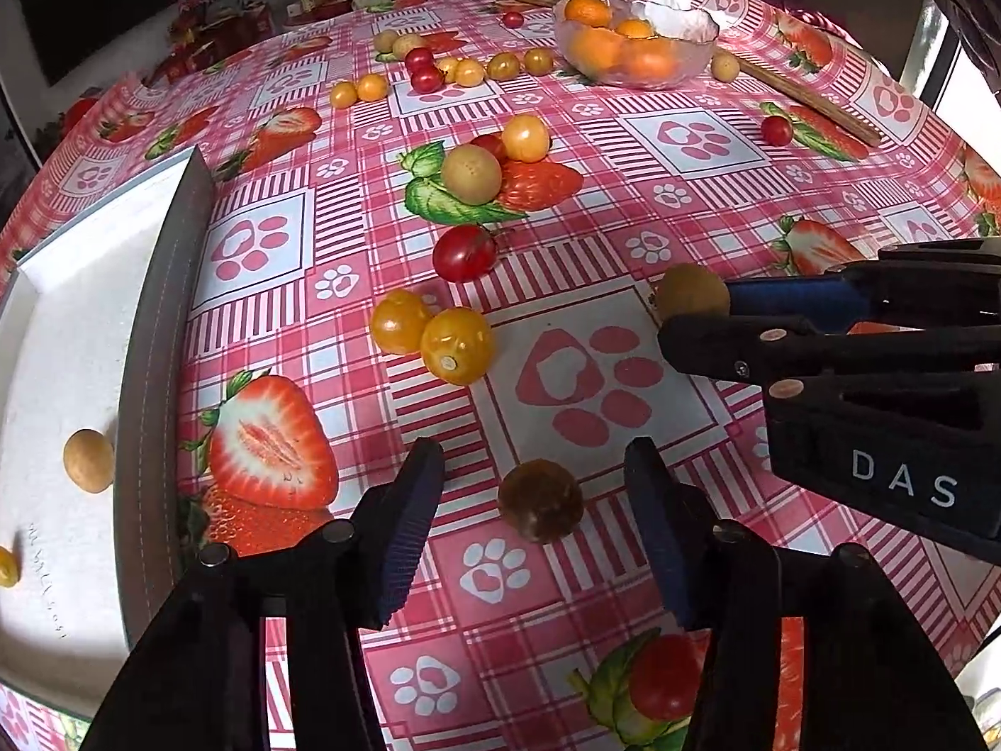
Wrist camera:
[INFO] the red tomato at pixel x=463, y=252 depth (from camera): 151 mm
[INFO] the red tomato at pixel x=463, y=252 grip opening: 24 mm
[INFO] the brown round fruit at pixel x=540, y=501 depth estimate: 102 mm
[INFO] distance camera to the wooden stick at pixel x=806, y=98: 269 mm
